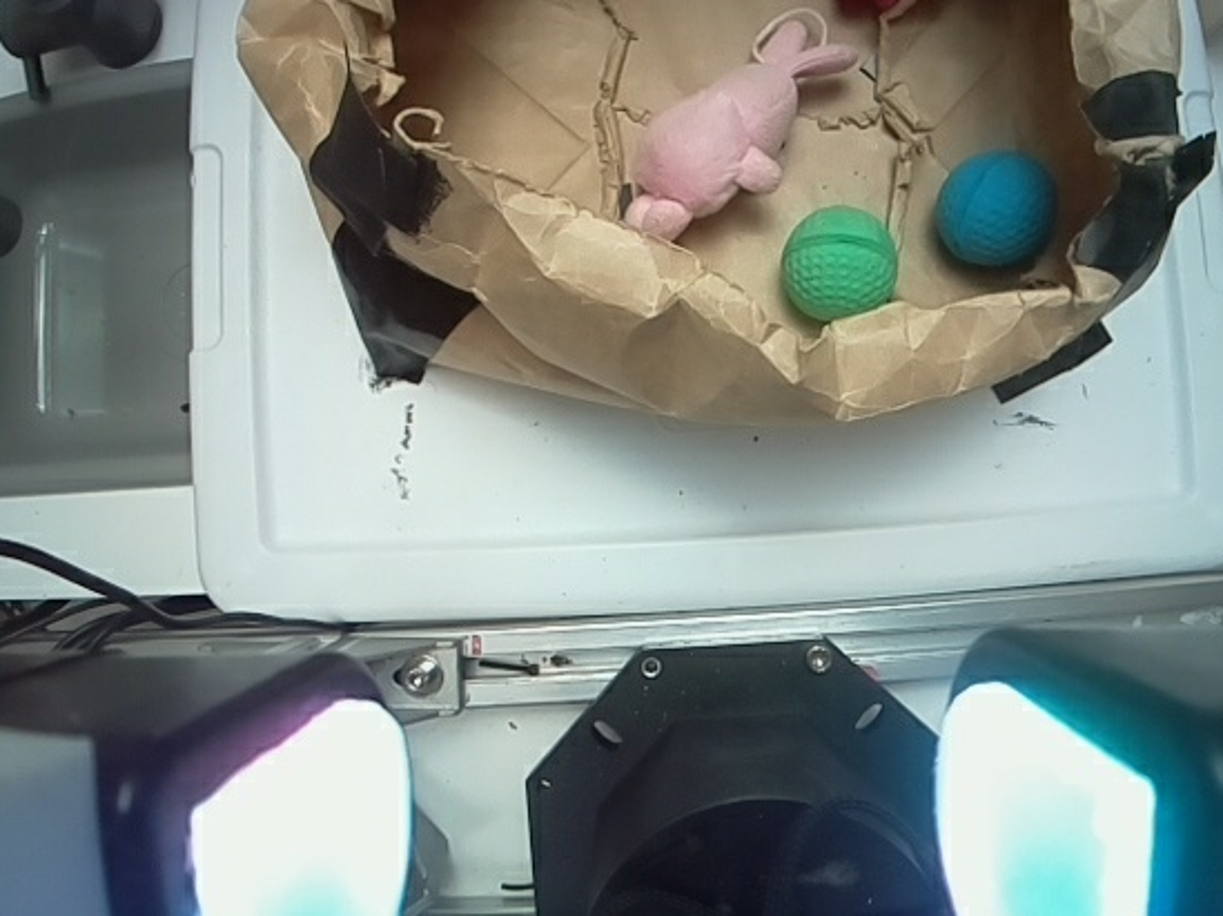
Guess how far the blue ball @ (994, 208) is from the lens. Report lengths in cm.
25.0 cm
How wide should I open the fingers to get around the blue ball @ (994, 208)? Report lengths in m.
0.040 m
